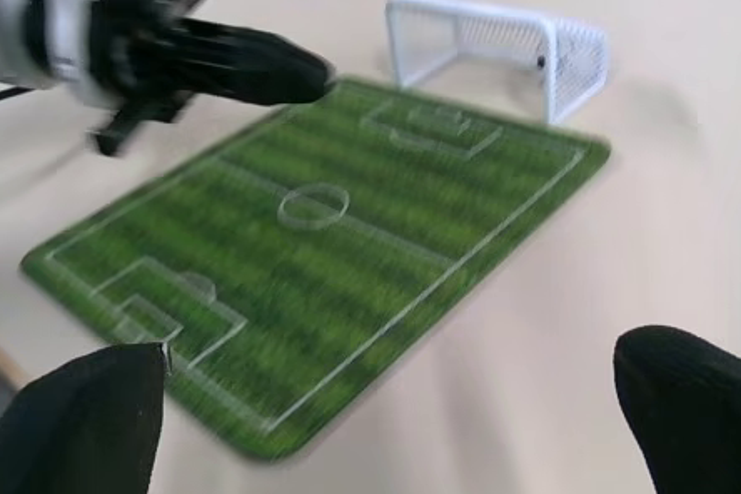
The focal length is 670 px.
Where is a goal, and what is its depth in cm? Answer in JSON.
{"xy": [571, 47], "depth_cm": 34.1}
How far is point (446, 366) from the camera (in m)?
0.242
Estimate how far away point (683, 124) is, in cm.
33.9
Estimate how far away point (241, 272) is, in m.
0.300
